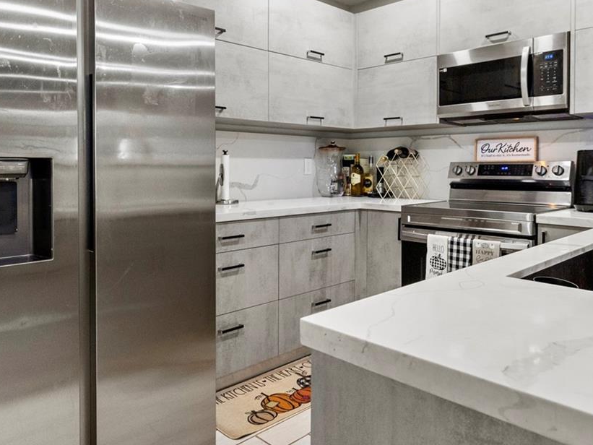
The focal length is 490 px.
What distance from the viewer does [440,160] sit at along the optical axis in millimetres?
3452

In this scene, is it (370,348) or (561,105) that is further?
(561,105)

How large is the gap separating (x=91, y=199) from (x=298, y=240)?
1.42m

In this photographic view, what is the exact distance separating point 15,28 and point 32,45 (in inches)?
2.5

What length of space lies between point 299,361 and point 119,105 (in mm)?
1894

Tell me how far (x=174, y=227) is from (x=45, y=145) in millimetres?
521

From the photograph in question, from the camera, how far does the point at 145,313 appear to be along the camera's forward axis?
5.95ft

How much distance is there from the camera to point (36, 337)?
159 centimetres

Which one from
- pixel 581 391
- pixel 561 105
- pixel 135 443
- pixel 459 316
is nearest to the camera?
pixel 581 391

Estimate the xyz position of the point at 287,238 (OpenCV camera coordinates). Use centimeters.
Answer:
(-5, 8, 282)

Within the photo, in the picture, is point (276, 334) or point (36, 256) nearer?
point (36, 256)

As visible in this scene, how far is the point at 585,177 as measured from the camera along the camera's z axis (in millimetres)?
2590

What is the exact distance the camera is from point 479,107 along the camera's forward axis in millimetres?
2792

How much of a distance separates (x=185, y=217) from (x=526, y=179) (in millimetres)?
2075

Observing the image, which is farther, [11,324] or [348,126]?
[348,126]

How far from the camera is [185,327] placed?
76.0 inches

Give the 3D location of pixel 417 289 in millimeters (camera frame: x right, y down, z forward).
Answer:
(226, 121, 926)

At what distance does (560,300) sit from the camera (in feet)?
2.73

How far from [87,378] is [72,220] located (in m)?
0.54

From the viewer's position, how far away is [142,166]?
1743 mm

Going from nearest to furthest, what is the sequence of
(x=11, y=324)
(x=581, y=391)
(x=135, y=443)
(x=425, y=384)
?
(x=581, y=391) < (x=425, y=384) < (x=11, y=324) < (x=135, y=443)

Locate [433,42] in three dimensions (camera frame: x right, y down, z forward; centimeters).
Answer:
(88, -116, 302)

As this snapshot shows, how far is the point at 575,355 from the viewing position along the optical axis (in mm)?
604
